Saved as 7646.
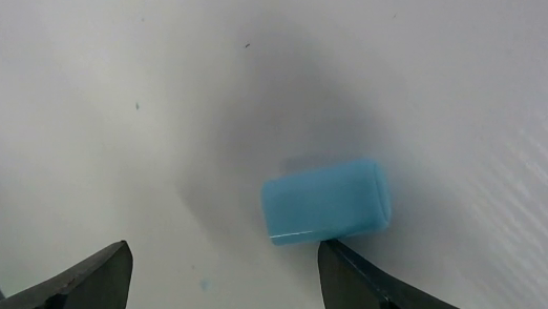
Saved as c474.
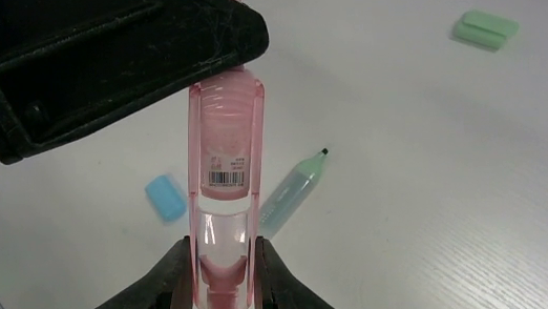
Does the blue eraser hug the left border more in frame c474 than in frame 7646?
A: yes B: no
A
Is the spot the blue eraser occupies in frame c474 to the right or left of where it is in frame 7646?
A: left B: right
A
